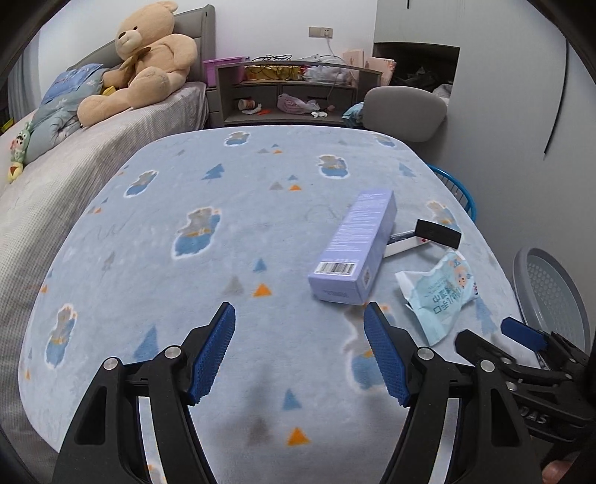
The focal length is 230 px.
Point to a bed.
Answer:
[48,164]

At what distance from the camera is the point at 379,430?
127mm

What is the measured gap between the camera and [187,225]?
0.851 feet

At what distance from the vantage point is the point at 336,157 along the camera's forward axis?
39.3cm

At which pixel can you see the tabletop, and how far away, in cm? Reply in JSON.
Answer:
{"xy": [231, 223], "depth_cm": 26.3}

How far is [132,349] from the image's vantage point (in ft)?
0.51

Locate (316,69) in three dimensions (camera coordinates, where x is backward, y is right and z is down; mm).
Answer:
(-1095, 105, -1162)

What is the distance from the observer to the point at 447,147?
2.362 ft

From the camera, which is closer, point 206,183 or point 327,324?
point 327,324

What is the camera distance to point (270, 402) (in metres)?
0.14

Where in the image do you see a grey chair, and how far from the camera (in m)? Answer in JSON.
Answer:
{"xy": [404, 108], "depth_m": 0.628}

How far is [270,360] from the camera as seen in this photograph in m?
0.17

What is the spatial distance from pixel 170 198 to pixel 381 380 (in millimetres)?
349

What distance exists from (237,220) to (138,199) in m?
0.19

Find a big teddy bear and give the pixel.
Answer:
[145, 56]

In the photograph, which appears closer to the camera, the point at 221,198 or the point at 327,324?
the point at 327,324

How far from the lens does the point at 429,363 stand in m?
0.07

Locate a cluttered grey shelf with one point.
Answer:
(294,93)

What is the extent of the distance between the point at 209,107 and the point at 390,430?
1.57 m

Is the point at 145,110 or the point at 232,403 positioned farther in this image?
the point at 145,110

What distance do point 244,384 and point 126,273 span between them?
0.600ft

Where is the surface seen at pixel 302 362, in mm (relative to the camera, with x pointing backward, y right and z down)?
(-165, 2, 84)
